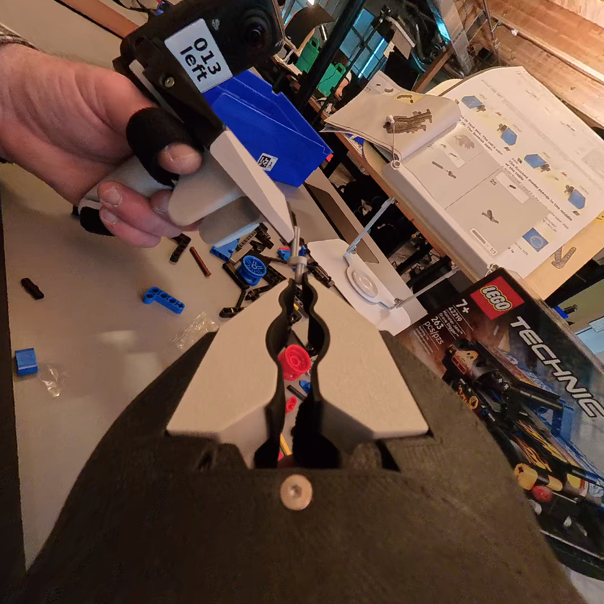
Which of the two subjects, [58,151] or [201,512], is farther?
[58,151]

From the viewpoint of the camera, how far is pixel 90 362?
177 millimetres

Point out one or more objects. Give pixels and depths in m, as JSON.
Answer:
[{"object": "thin grey axle", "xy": [297, 258], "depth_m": 0.146}, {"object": "blue L-beam", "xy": [163, 299], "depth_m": 0.230}, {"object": "instruction booklet", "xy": [499, 164], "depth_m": 0.400}, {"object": "blue wheel", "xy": [254, 269], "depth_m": 0.315}, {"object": "blue bin", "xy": [265, 129], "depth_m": 0.440}]

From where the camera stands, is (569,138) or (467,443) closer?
(467,443)

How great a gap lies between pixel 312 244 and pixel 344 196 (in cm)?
226.9

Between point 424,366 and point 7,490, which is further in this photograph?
point 7,490

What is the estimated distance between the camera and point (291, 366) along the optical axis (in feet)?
0.841

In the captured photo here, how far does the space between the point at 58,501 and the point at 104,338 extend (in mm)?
96

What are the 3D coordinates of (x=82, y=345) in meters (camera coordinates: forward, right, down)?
(0.181, -0.148, 0.030)

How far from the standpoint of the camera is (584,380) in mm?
211

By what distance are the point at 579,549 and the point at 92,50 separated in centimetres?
83.9

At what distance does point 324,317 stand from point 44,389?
0.569ft

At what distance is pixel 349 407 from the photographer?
0.226 ft

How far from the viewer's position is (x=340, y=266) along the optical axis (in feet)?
1.643

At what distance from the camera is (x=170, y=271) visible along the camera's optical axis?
0.862 feet

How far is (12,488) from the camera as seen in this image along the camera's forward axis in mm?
120

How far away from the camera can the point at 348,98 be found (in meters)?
2.474

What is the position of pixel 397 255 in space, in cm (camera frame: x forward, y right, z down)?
(325.8, 114.9, -56.0)
